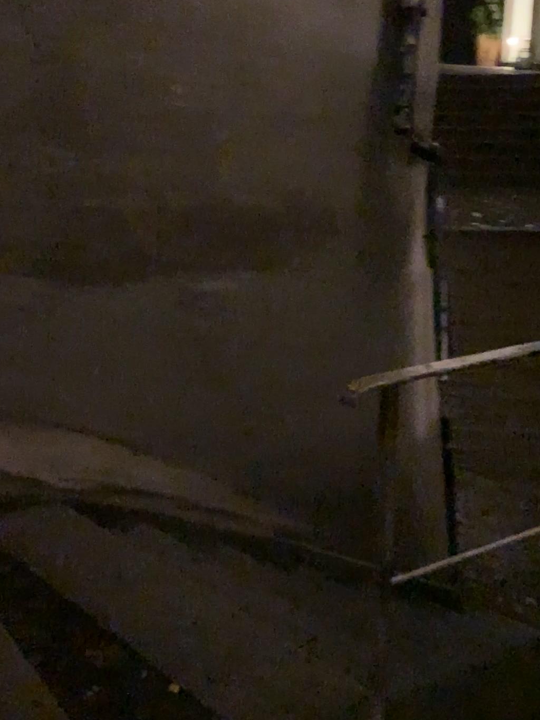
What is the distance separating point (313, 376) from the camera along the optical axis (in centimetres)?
371

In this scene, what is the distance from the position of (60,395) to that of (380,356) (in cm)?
138

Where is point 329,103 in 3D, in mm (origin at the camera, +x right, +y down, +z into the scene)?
(236, -1021, 3288)

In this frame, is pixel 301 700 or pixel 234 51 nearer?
pixel 301 700

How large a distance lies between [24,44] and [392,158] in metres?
1.50

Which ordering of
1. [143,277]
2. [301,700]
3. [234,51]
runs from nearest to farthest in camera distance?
1. [301,700]
2. [234,51]
3. [143,277]

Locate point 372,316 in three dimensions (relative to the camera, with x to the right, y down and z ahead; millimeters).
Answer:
(446, -188, 3657)

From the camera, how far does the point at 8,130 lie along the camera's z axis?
10.1ft

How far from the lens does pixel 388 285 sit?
3.62 meters

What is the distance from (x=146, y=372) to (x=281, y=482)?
82 centimetres

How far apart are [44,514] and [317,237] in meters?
1.53

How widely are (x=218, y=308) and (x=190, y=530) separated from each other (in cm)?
90

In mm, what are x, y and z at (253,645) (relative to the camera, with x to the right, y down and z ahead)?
(-42, 747, 2274)

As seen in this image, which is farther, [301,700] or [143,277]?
[143,277]

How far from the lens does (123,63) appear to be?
3.06 meters

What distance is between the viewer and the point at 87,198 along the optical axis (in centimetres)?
321

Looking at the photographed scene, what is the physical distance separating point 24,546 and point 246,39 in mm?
1976

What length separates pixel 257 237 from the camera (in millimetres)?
3429

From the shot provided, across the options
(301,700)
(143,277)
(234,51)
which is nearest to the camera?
(301,700)

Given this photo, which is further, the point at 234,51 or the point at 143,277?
the point at 143,277

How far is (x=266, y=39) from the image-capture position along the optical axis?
3.15 m

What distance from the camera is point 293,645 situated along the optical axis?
2.31 meters

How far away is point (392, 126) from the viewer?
11.0 ft
